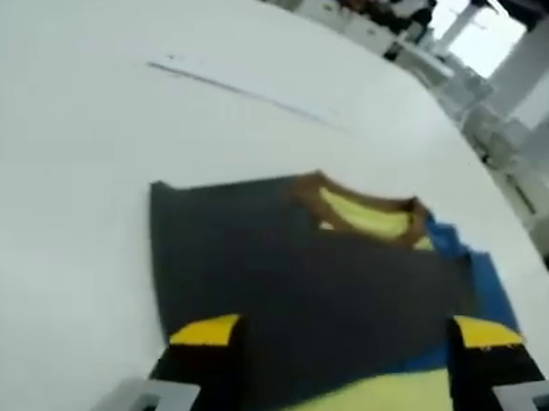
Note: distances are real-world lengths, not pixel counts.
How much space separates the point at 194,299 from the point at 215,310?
1.3 centimetres

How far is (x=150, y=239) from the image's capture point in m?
0.164

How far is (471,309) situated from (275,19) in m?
0.715

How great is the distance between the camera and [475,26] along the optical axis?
3.615 metres

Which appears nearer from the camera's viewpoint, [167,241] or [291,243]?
[167,241]

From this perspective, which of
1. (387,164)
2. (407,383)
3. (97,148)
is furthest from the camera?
(387,164)

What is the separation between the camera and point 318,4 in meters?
1.718

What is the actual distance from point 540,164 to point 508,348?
16.214ft

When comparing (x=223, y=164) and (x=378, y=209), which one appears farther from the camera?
(x=378, y=209)

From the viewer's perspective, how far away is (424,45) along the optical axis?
271.6 cm

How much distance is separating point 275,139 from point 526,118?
14.495 feet

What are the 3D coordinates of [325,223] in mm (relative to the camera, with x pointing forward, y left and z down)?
(231, -41, 14)

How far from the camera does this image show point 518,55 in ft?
8.917

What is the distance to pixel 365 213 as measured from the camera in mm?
260

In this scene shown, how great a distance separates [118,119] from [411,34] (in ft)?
11.588

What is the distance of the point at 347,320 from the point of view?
0.577 ft

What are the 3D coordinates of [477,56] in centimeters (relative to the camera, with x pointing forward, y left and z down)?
(361.1, -333.2, -263.6)

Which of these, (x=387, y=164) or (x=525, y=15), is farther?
(x=525, y=15)

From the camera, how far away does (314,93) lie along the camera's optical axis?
399mm

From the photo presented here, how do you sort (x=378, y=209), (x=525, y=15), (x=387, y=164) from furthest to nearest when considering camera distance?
1. (x=525, y=15)
2. (x=387, y=164)
3. (x=378, y=209)

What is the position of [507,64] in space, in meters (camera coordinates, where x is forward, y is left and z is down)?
(2.920, -3.343, -2.177)

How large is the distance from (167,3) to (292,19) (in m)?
0.391

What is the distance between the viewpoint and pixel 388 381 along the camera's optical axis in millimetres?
157
